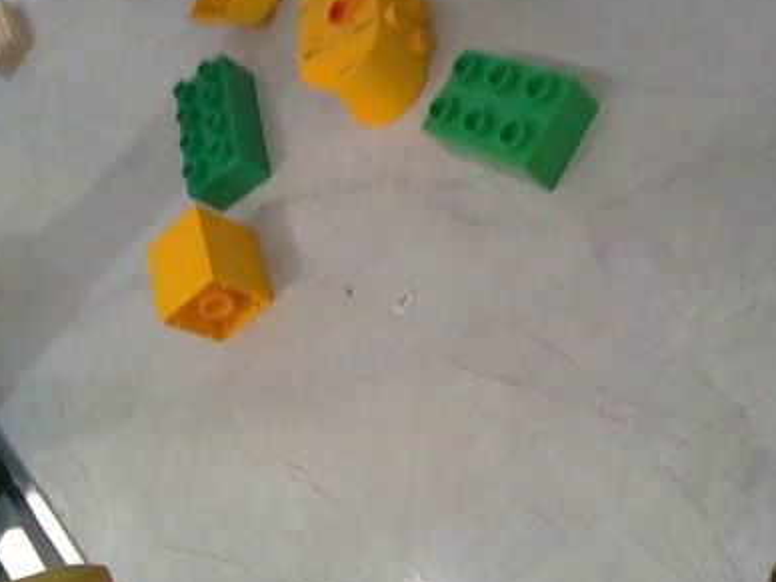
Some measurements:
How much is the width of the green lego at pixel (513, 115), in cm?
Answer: 3.2cm
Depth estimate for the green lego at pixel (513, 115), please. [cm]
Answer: 24.6cm
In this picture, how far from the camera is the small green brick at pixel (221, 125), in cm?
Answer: 33.3cm
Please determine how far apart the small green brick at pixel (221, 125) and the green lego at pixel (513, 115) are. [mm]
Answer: 145mm
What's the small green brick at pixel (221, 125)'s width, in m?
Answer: 0.036m
